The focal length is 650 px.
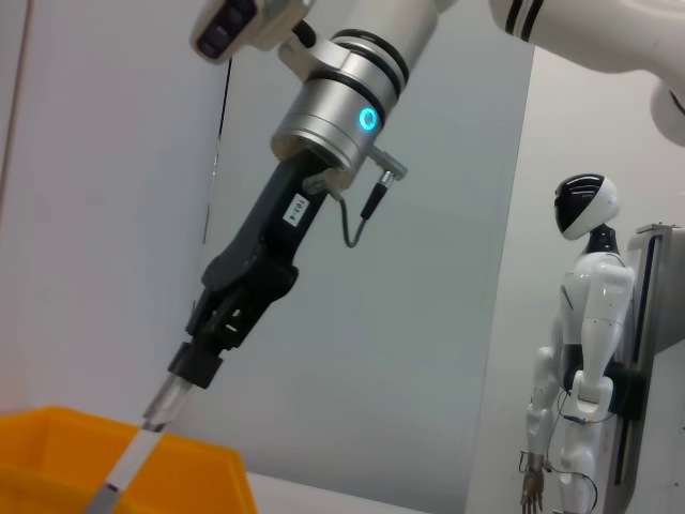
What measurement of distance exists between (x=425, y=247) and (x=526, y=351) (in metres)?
1.78

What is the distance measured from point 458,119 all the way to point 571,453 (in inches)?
49.43

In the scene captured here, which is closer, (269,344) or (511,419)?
(269,344)

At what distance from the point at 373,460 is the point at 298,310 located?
0.22m

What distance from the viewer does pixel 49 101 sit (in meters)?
0.55

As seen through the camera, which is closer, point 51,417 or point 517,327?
point 51,417

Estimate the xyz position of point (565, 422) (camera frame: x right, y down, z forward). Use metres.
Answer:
(0.632, 0.448, 1.808)

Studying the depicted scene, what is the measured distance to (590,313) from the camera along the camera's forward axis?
5.893ft

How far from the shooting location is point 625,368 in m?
1.87

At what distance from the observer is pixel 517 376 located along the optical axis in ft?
8.16

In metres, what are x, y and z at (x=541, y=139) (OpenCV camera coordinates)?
(0.804, -0.470, 2.571)

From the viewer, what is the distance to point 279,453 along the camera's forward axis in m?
0.87

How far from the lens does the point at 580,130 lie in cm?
255.2

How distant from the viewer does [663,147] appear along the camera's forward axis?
2.48m

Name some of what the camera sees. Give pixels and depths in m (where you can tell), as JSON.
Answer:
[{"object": "plain grey wall panels", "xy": [97, 213], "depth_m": 0.655}, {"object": "lit blue ring", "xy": [370, 119]}]

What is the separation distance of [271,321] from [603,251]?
1381 mm

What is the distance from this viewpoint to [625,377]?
185.1 centimetres

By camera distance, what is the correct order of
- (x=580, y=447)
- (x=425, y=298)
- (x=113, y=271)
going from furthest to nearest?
(x=580, y=447) → (x=425, y=298) → (x=113, y=271)
